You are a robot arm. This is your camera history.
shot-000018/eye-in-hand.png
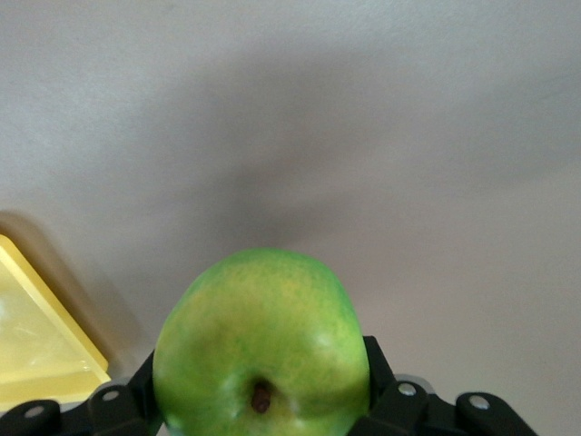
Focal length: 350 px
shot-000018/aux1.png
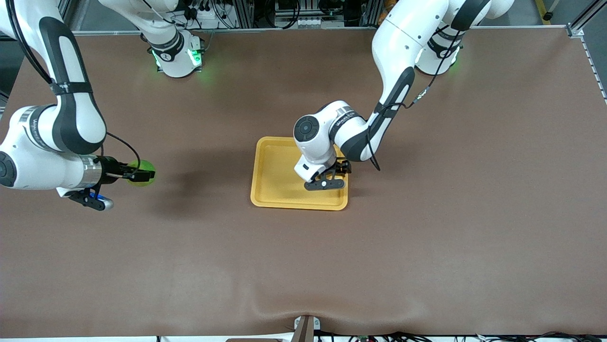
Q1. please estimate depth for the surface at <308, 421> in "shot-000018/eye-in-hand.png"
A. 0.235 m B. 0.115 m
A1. B

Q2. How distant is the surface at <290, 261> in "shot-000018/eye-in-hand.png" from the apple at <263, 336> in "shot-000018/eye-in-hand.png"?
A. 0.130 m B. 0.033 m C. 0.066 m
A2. B

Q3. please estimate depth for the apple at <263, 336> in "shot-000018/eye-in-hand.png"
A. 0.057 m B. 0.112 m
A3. B

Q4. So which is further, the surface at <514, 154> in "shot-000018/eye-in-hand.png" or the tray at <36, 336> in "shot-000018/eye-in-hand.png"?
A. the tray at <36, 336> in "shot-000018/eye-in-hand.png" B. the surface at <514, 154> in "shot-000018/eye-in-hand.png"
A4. A

